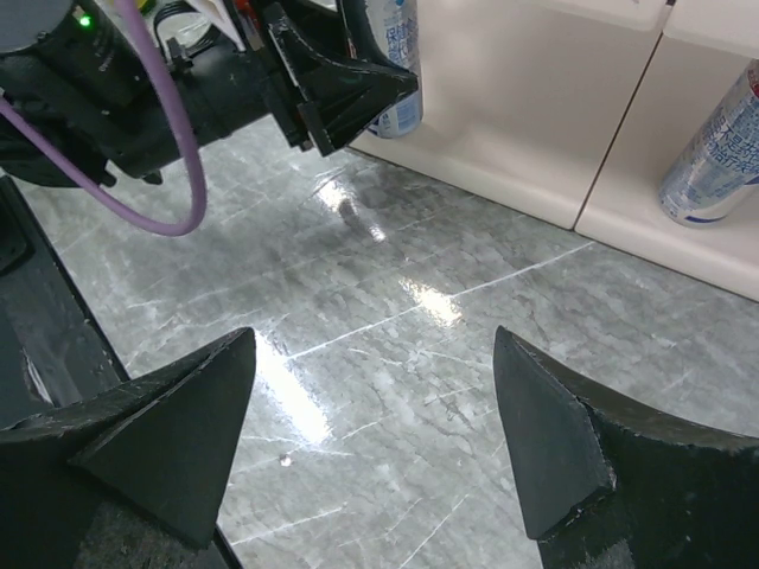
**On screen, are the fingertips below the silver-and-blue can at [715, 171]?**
yes

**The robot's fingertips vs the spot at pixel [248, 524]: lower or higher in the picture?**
higher

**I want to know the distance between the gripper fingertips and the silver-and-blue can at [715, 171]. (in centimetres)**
about 26.7 cm

